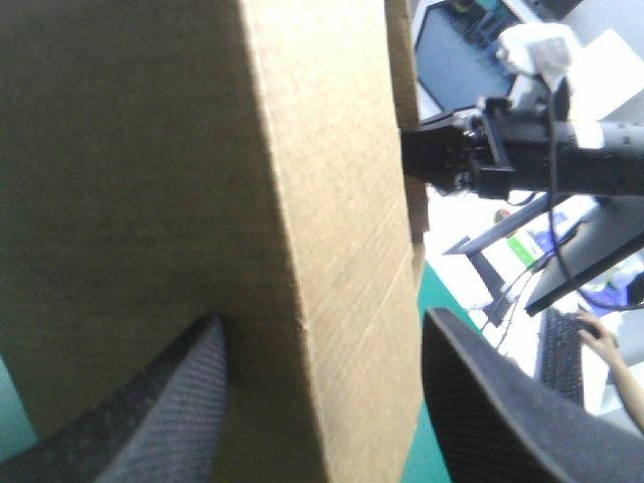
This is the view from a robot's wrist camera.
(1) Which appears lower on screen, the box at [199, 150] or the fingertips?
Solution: the fingertips
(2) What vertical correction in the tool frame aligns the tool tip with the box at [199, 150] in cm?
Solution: up 4.7 cm
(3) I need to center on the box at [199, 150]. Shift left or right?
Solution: left
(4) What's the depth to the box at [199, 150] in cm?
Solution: roughly 10.7 cm
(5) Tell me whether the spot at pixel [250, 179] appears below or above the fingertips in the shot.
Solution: above
